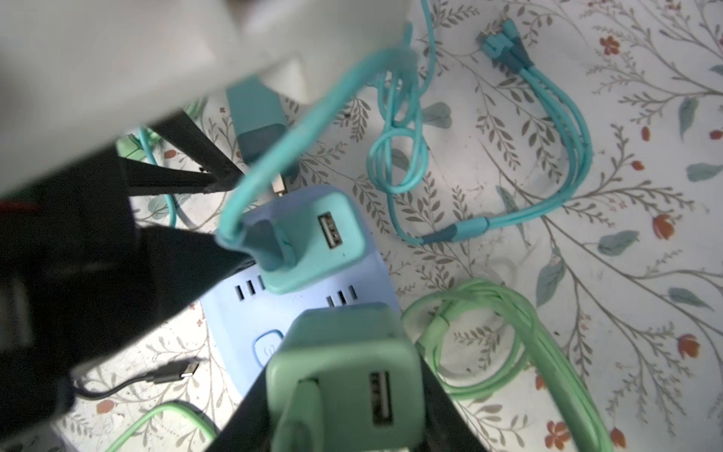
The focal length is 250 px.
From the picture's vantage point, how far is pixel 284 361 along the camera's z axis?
0.221ft

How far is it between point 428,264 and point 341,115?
0.11 m

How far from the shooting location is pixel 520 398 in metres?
0.16

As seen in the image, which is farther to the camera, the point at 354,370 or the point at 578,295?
the point at 578,295

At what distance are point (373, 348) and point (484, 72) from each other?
0.20 meters

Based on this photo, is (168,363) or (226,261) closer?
(226,261)

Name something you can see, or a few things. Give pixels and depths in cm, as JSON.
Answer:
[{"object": "green plug", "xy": [343, 375], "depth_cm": 6.7}, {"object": "teal plug", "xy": [309, 243], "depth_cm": 9.2}, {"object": "pale blue socket", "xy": [238, 336], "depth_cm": 13.0}]

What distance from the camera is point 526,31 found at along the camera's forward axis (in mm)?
187

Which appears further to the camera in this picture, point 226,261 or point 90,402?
point 90,402

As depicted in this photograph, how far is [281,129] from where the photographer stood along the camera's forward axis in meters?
0.14

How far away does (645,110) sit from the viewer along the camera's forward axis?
183 millimetres

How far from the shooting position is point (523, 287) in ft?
0.56

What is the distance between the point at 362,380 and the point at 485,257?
0.449ft

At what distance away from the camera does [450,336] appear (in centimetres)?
16.5

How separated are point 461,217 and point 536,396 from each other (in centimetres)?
11.7

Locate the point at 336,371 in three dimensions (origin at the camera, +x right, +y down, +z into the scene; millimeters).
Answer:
(-3, 38, 68)

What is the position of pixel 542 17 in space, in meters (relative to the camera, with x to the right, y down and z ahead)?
(0.144, -0.142, 0.189)

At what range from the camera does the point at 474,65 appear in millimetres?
184
